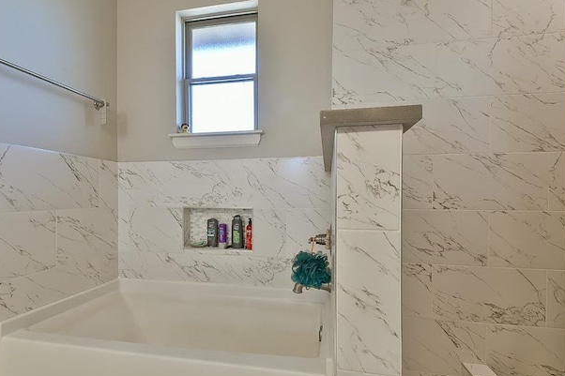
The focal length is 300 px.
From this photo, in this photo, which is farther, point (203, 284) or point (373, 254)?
point (203, 284)

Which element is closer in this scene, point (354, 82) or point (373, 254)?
point (373, 254)

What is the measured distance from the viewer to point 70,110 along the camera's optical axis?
1.64 m

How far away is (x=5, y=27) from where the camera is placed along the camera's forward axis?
130 cm

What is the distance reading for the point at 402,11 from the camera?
156 centimetres

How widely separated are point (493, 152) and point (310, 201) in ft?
3.10

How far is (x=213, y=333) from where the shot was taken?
5.64ft

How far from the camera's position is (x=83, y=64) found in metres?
1.74

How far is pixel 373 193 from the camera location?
0.76 metres

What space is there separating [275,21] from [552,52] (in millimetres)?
1413

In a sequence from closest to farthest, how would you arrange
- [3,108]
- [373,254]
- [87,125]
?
1. [373,254]
2. [3,108]
3. [87,125]

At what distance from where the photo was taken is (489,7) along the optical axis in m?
1.49

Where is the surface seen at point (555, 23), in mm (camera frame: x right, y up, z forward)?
(1276, 769, 1428)

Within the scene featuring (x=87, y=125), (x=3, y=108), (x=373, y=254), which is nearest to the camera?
(x=373, y=254)

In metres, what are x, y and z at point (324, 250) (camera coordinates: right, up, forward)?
(0.25, -0.39, 1.82)

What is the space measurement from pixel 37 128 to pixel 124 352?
1152mm

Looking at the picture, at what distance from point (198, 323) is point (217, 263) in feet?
1.20

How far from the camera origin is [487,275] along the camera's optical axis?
1.47 m

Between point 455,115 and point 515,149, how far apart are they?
314 millimetres

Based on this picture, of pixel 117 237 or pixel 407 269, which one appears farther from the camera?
pixel 117 237

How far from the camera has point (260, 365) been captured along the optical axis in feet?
3.30

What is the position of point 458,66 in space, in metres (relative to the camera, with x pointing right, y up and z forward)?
(0.88, 0.61, 1.51)

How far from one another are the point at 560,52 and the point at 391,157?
4.39 feet
